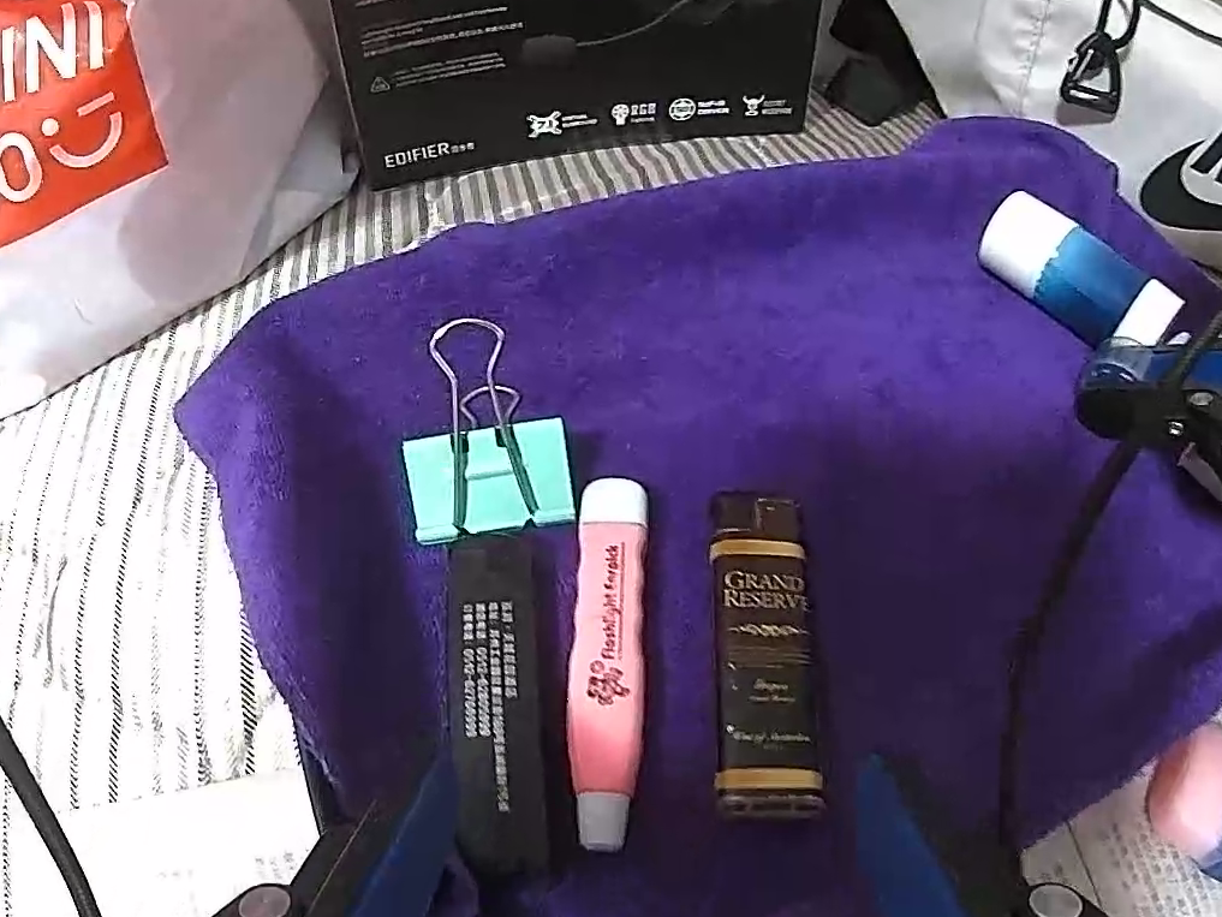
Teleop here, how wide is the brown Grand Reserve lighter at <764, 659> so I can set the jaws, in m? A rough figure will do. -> Around 0.02 m across.
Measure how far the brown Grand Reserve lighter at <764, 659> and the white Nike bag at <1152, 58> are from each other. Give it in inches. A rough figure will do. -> About 12 in, straight-line.
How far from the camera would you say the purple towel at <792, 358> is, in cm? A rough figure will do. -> It's roughly 22 cm from the lens.
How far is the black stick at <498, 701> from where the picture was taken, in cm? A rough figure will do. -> Somewhere near 15 cm.
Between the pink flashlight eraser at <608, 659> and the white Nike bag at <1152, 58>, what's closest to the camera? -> The pink flashlight eraser, it seems.
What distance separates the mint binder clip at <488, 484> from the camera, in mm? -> Looks like 180 mm.
